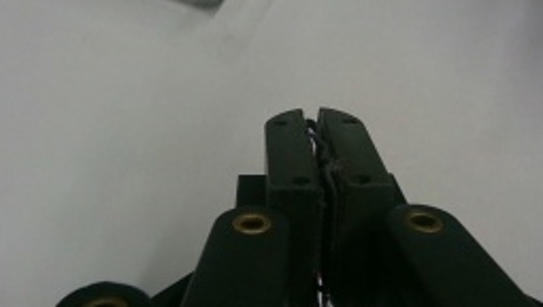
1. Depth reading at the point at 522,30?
251 mm
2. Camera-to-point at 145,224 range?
194 mm
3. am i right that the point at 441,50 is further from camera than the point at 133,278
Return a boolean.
true
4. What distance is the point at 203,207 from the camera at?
198 mm
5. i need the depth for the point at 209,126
216 mm
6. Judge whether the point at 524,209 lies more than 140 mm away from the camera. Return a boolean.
true
